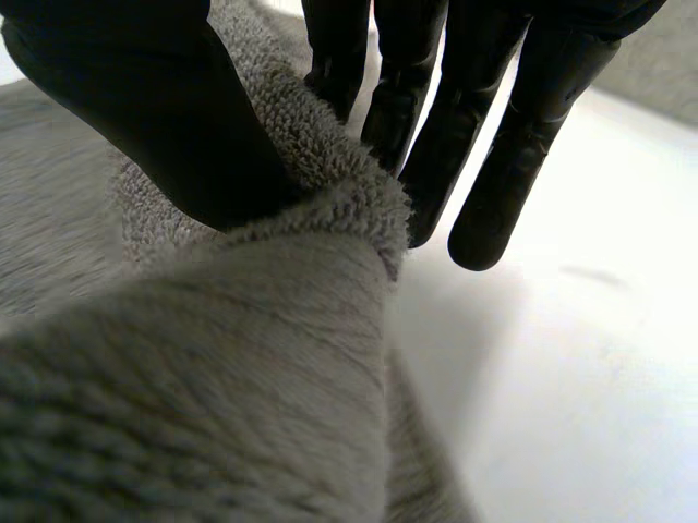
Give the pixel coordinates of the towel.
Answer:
(218, 360)

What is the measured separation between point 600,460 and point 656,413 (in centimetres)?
4.0

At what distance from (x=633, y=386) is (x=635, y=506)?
51 millimetres

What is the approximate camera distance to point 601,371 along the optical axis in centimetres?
17.6

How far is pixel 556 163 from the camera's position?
0.35 metres

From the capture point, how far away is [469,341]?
0.17 m

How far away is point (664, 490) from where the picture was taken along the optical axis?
0.14m

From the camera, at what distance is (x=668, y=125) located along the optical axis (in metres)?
0.56

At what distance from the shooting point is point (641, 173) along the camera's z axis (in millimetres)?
382

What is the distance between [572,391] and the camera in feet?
0.54

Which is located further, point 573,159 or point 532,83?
point 573,159

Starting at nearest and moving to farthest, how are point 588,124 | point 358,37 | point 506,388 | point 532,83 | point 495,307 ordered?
point 532,83, point 358,37, point 506,388, point 495,307, point 588,124

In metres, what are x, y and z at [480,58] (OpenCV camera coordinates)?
(0.035, -0.052, 0.111)

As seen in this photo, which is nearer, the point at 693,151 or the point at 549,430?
the point at 549,430

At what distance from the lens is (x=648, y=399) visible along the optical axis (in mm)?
170

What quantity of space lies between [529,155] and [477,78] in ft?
0.08

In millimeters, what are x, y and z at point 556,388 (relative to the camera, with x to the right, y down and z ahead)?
(81, 50, 163)

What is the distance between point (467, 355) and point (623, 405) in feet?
0.21
